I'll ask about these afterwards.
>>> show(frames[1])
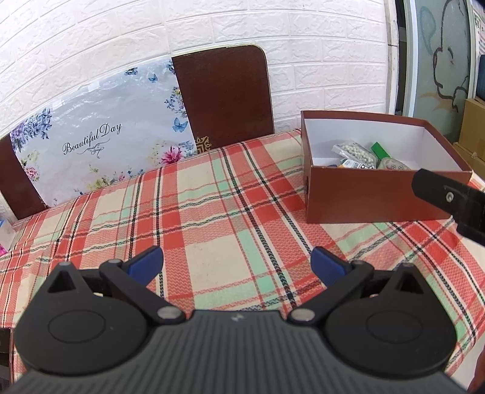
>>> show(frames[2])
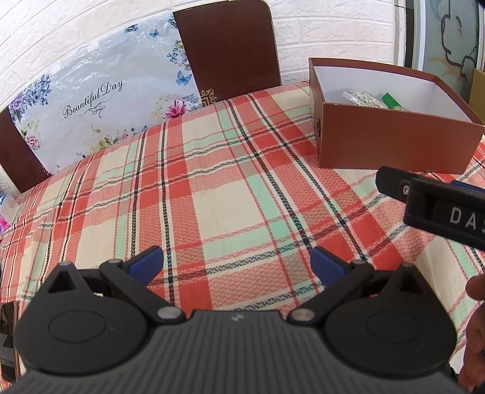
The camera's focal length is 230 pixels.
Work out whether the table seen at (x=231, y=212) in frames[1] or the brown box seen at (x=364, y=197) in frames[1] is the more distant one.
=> The table
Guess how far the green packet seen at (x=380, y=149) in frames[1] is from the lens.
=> 34.0 centimeters
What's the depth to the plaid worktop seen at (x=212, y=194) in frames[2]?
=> 28.8 centimeters
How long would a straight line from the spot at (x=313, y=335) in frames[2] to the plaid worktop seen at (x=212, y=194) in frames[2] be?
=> 24.7 centimeters
